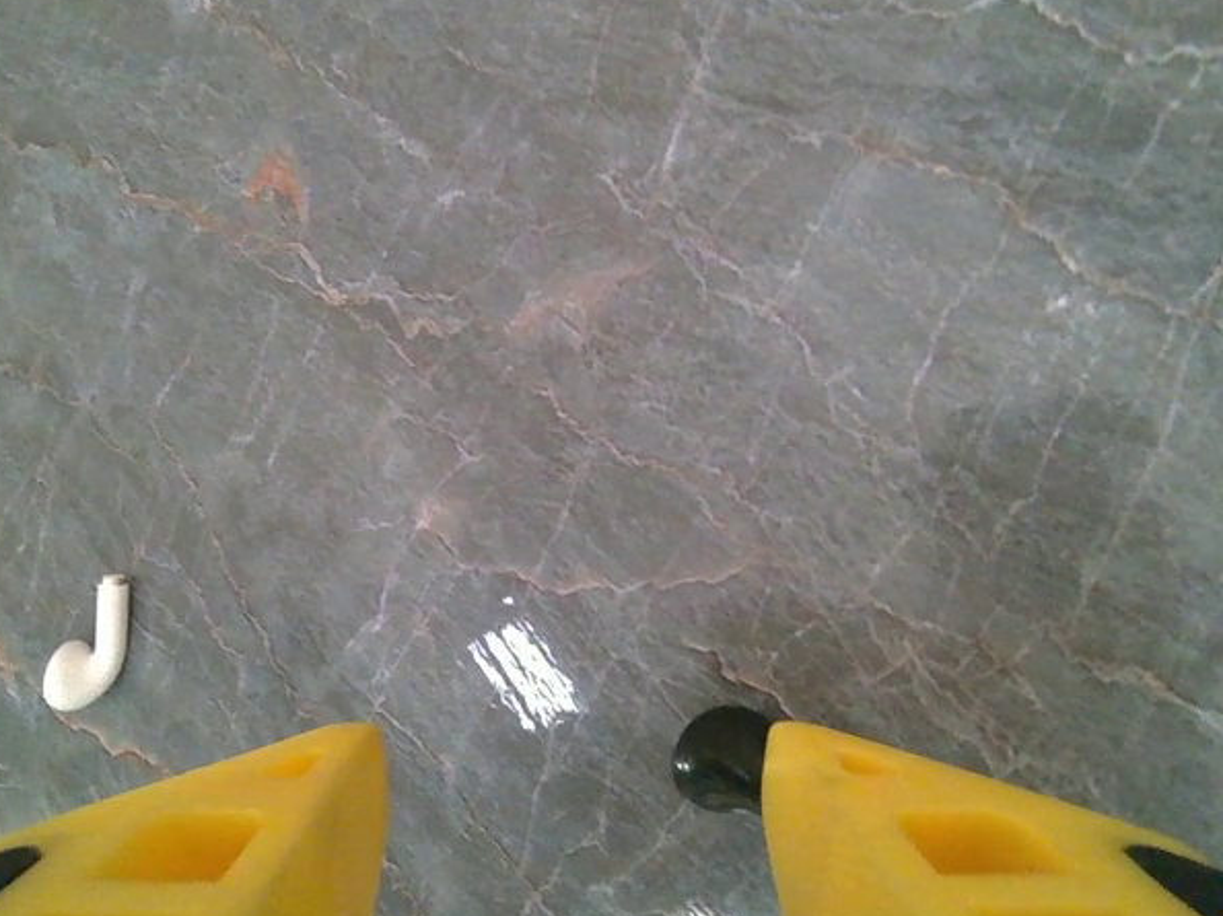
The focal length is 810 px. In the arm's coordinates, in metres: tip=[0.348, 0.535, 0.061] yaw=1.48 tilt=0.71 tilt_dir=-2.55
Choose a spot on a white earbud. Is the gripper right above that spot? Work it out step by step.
White earbud: at (81, 672)
Spot straight below the gripper: (681, 703)
Offset right in the picture ≈ -0.143 m
Offset up in the picture ≈ -0.006 m, ignoring height (the point only appears above the landing spot because of the viewpoint)
Picture right, in the arm's axes = (cos(yaw), sin(yaw)) = (cos(1.48), sin(1.48)) = (0.091, 0.996)
Picture up, in the arm's axes = (-sin(yaw), cos(yaw)) = (-0.996, 0.091)
Move = offset right × picture right + offset up × picture up = -0.143 × (0.091, 0.996) + (-0.006) × (-0.996, 0.091) = (-0.007, -0.143) m
Target = tip + move = (0.348, 0.535) + (-0.007, -0.143) = (0.341, 0.392) m
Length of the move = √((-0.007)² + (-0.143)²) = 0.143 m
Lined up (within 0.02 m)? 0.143 ≥ 0.02, so no
